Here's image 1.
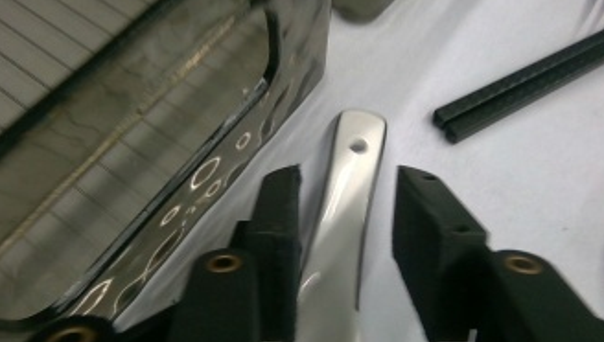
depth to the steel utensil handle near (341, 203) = 120 millimeters
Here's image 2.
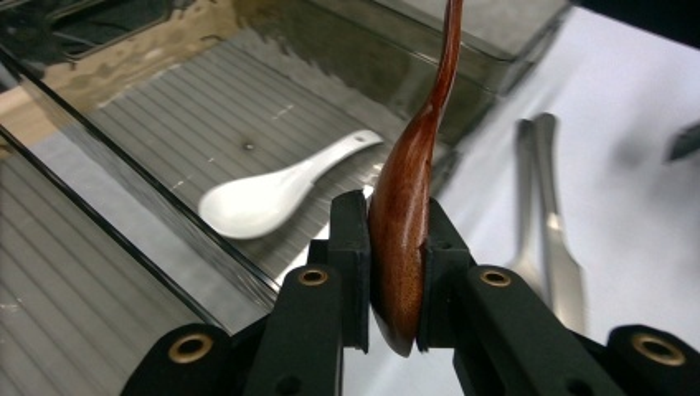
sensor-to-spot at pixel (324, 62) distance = 268 millimeters
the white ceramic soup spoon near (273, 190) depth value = 220 millimeters
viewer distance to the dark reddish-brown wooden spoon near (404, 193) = 84 millimeters
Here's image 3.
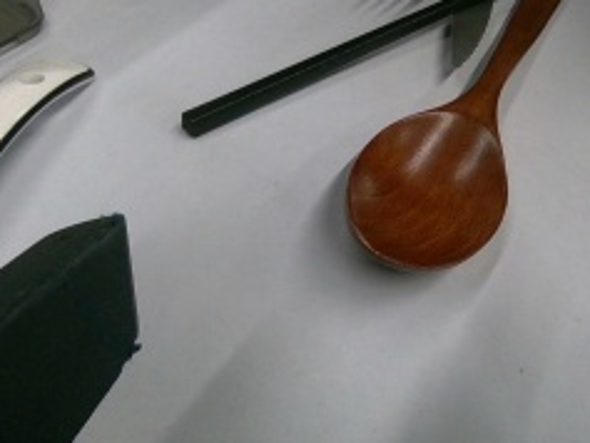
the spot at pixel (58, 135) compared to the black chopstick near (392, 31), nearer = The spot at pixel (58, 135)
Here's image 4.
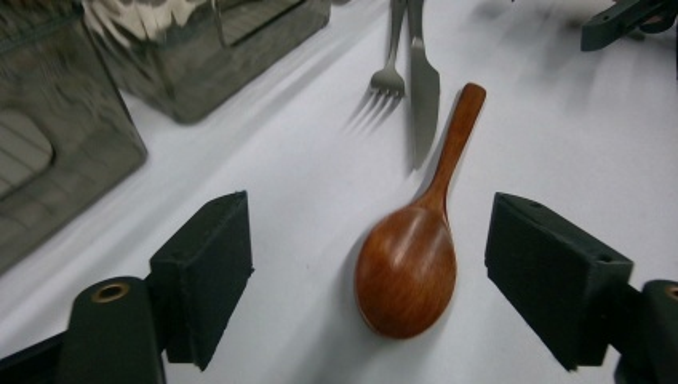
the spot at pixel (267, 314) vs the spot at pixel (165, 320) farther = The spot at pixel (267, 314)
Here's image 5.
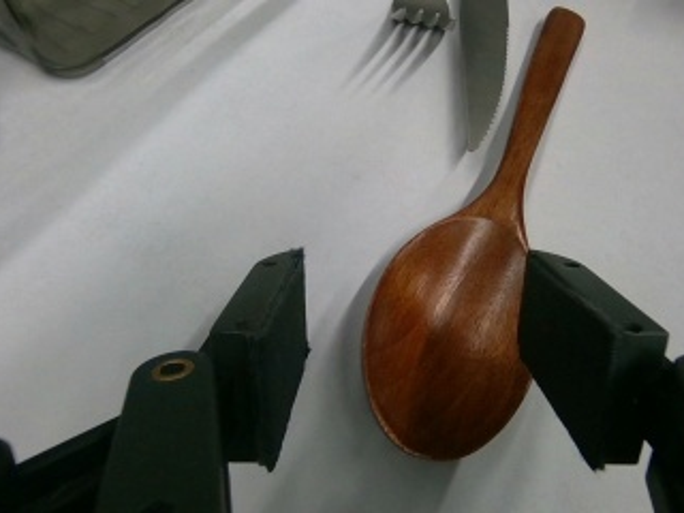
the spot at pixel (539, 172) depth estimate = 150 millimeters
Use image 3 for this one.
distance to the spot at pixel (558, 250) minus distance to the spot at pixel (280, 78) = -27 millimeters
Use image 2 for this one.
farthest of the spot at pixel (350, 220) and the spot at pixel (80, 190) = The spot at pixel (80, 190)
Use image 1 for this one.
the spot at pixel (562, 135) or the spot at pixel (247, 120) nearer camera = The spot at pixel (247, 120)
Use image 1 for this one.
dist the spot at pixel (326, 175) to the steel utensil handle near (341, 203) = 10 millimeters
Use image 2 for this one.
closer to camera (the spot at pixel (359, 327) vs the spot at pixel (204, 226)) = The spot at pixel (359, 327)
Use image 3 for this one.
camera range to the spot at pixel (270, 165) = 160 millimeters
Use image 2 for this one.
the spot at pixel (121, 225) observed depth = 215 millimeters
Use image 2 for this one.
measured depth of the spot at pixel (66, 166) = 235 millimeters
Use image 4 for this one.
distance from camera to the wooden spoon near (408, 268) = 142 millimeters
